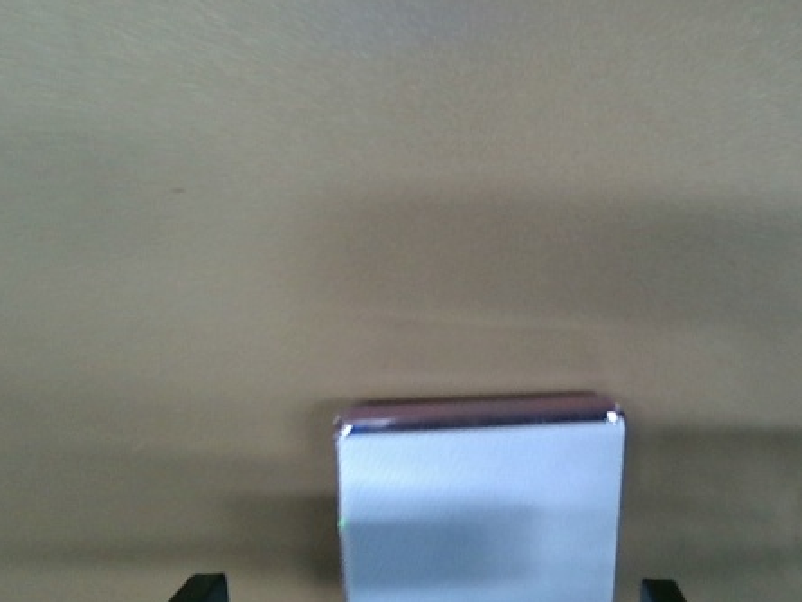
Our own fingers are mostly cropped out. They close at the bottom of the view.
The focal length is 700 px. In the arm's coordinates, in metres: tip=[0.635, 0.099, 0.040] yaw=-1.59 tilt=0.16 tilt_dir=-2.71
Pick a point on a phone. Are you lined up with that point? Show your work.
Phone: pixel (482, 547)
Where the gripper would land: (439, 536)
Error right in the picture: about 0.012 m
Error up in the picture: about -0.004 m
Picture right, in the arm's axes = (cos(yaw), sin(yaw)) = (cos(-1.59), sin(-1.59)) = (-0.019, -1.000)
Picture up, in the arm's axes = (-sin(yaw), cos(yaw)) = (1.000, -0.019)
Move = error right * picture right + error up * picture up = 0.012 * (-0.019, -1.000) + (-0.004) * (1.000, -0.019) = (-0.004, -0.012) m
Target = tip + move = (0.635, 0.099) + (-0.004, -0.012) = (0.631, 0.087) m
Distance to move = sqrt((-0.004)^2 + (-0.012)^2) = 0.013 m
Lined up (within 0.02 m)? 0.013 < 0.02, so yes
